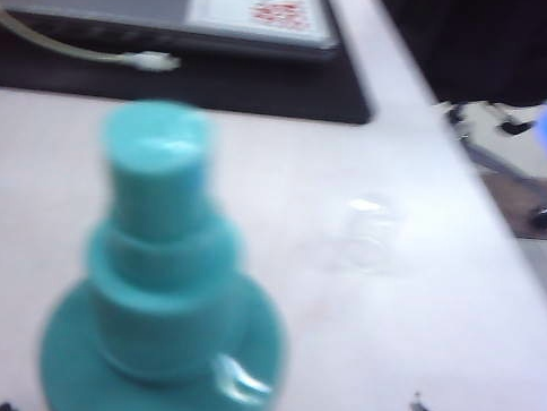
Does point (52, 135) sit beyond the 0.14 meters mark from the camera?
yes
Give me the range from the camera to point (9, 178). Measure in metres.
0.222
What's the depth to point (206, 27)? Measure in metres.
0.325
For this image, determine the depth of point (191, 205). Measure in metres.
0.073
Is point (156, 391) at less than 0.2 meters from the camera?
yes
